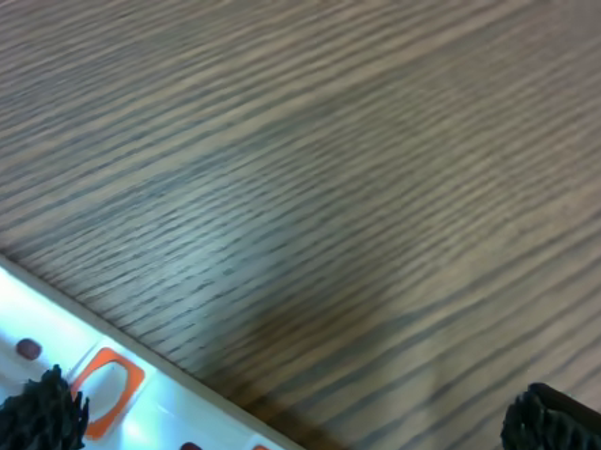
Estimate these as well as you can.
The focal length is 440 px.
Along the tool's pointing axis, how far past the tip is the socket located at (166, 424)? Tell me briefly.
Looks like 2 cm.
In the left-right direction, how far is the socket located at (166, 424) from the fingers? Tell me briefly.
Roughly 4 cm left for the socket located at (166, 424).
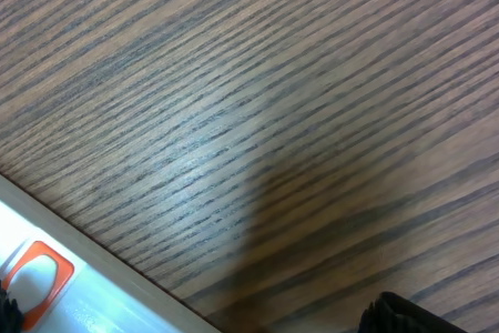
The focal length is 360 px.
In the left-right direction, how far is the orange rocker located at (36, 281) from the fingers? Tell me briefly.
Roughly 5 cm left for the orange rocker located at (36, 281).
